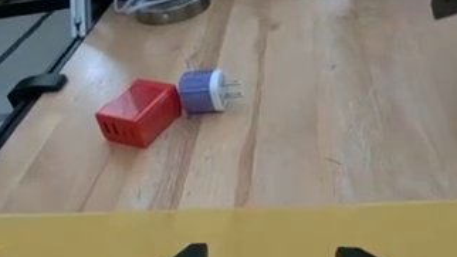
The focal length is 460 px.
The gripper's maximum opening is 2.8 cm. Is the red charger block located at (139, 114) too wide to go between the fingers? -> yes
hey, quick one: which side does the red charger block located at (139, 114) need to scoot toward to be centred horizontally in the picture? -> right
